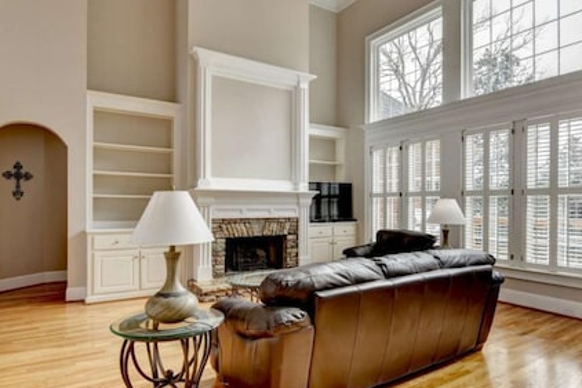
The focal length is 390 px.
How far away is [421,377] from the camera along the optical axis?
2.80m

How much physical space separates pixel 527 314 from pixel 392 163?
129 inches

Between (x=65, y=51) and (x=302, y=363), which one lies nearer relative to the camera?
(x=302, y=363)

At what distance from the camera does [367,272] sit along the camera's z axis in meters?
2.43

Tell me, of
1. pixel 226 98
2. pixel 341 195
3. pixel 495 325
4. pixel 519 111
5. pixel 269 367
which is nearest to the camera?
pixel 269 367

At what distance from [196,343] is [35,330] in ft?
9.30

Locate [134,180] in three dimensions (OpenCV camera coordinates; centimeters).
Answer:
(-234, -20, 616)

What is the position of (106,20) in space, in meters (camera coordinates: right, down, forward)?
(-2.64, -2.51, 5.99)

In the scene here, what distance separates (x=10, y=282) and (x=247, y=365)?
535 cm

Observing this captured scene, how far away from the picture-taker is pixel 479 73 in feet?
18.0

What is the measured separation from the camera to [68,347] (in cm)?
361

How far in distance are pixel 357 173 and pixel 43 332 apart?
5481mm

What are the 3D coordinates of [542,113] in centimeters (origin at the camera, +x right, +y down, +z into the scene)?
(306, -97, 457)

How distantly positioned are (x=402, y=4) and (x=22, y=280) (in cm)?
755

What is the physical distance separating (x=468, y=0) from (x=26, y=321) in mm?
6995

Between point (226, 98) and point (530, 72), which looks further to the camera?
point (226, 98)

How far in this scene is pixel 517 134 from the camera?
481 centimetres

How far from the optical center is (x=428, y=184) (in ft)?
20.0

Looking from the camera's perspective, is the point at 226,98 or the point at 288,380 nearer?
the point at 288,380

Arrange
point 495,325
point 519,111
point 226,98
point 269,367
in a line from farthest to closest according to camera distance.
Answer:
point 226,98, point 519,111, point 495,325, point 269,367

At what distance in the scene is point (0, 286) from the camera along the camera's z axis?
5907 millimetres

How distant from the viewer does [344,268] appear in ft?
7.83

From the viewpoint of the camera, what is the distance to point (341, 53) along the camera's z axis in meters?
8.25
